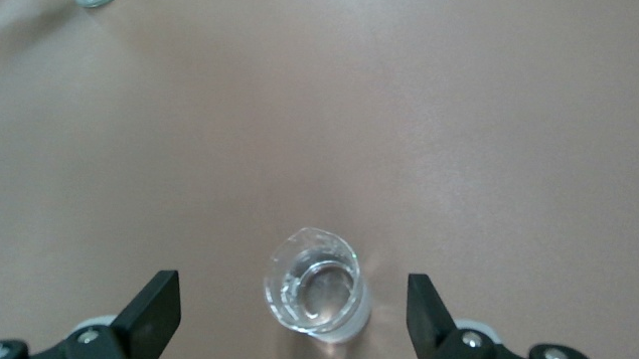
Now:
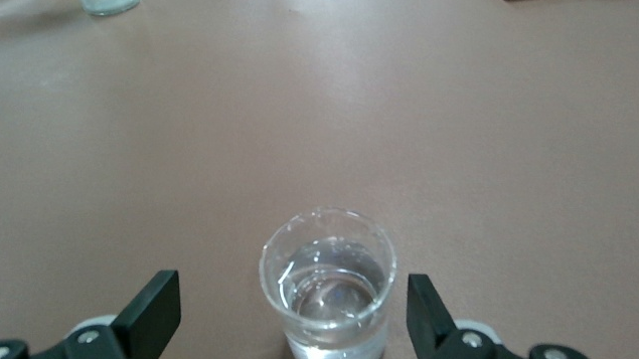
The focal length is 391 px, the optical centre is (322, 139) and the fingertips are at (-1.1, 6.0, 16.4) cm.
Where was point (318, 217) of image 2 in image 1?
[305, 237]
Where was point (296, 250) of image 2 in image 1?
[292, 261]
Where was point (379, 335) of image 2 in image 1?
[366, 307]
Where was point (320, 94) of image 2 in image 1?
[310, 75]
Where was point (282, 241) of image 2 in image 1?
[282, 256]
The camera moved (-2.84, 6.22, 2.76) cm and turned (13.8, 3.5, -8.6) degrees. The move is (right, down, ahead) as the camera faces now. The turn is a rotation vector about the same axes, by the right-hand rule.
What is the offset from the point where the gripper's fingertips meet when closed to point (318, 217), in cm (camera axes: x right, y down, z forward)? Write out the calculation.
Same point in image 1: (305, 237)
Lens distortion: small
Without the rotation = (305, 237) rotated by (-13.8, -3.5, 8.6) degrees = (255, 340)
Disparity in y = 340 - 217 = 123 px
Pixels from centre = 340 - 139 = 201 px
Depth = (focal length · move down - pixels from centre · move ahead) / disparity = (391 · 6.22 - 201 · 2.76) / 123 = (2432.02 - 554.76) / 123 = 1877.26 / 123 = 15.3 cm
Right of the camera = (x - centre x) · depth / focal length = (318 - 322) · 15.3 / 391 = -0.2 cm
Down from the camera = (y - centre y) · depth / focal length = (217 - 139) · 15.3 / 391 = 3.1 cm
From the fingertips = (right, down, depth) - fingertips = (-0.2, 3.1, 15.3) - (-1.1, 6.0, 16.4) = (0.9, -2.9, -1.1) cm
Would the fingertips close on that exact spot? no
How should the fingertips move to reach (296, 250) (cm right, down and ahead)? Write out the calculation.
Same point in image 1: (292, 261)
Lens distortion: small
Without the rotation = (292, 261) rotated by (-13.8, -3.5, 8.6) degrees = (235, 368)
Disparity in y = 368 - 250 = 118 px
Pixels from centre = 368 - 139 = 229 px
Depth = (focal length · move down - pixels from centre · move ahead) / disparity = (391 · 6.22 - 229 · 2.76) / 118 = (2432.02 - 632.04) / 118 = 1799.98 / 118 = 15.3 cm
Right of the camera = (x - centre x) · depth / focal length = (296 - 322) · 15.3 / 391 = -1.0 cm
Down from the camera = (y - centre y) · depth / focal length = (250 - 139) · 15.3 / 391 = 4.3 cm
From the fingertips = (right, down, depth) - fingertips = (-1.0, 4.3, 15.3) - (-1.1, 6.0, 16.4) = (0.1, -1.7, -1.1) cm
Would the fingertips close on that exact spot? maybe
